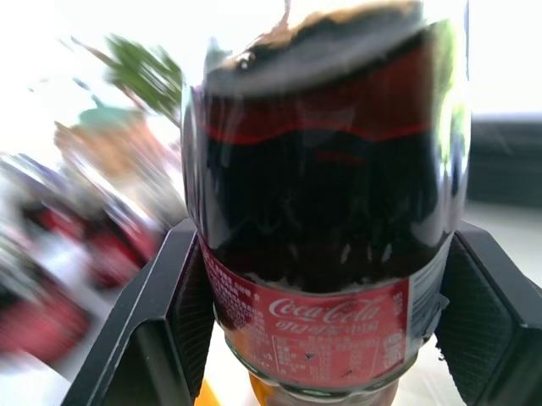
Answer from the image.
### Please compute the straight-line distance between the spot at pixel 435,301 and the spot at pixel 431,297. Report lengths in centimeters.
0.4 centimeters

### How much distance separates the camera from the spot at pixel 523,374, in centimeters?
5.7 centimeters

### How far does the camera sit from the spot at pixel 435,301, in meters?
0.064 meters

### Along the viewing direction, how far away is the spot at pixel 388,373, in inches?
2.5 inches

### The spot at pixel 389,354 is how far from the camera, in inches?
2.4 inches

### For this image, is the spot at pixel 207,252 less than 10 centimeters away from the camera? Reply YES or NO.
YES

